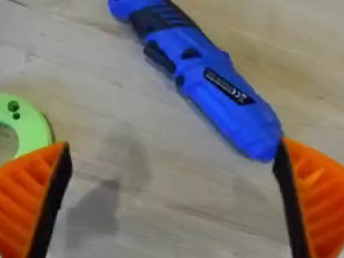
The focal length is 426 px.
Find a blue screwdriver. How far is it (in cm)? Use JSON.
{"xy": [194, 72], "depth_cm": 36.7}
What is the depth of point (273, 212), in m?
0.392
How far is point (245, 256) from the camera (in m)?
0.380
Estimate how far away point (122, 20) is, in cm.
40.0
